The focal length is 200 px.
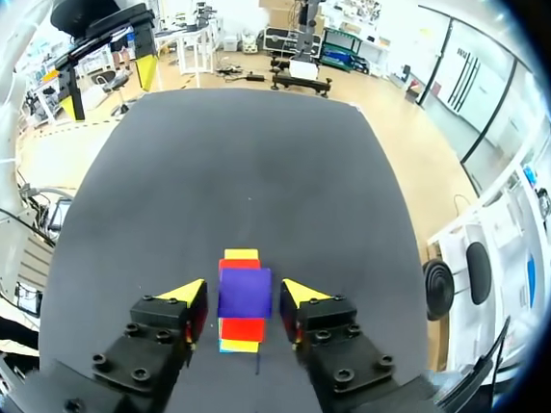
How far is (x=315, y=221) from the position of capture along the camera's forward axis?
31.1 cm

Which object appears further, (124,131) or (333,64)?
(333,64)

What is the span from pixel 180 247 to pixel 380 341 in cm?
32.4

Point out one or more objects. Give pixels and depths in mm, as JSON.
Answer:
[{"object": "purple cube", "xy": [243, 291], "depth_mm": 98}]

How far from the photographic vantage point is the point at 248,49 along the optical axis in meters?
2.649

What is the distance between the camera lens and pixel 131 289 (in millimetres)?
209

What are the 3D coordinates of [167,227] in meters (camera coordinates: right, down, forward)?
(-0.157, 0.031, 0.267)

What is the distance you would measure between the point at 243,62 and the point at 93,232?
312.3cm

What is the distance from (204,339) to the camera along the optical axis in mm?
199

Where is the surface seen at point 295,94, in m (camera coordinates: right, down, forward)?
(0.064, -0.317, 0.518)

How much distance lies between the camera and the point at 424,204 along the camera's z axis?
1.465 metres

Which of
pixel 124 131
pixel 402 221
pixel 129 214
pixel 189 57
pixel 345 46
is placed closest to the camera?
pixel 129 214

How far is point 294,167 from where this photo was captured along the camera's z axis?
36.3 centimetres

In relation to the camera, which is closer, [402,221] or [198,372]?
[198,372]

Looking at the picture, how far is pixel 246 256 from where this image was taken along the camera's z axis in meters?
0.172

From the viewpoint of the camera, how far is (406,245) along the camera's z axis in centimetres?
31.4

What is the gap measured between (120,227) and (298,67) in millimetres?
2310

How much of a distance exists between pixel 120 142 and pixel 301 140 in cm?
40.0
